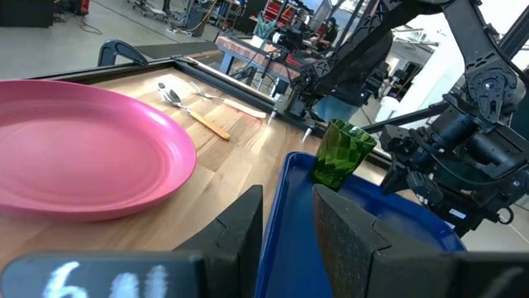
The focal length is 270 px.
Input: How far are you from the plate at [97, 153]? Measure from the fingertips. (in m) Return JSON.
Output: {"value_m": 0.316}
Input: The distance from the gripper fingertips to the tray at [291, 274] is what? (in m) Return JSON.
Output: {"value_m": 0.223}
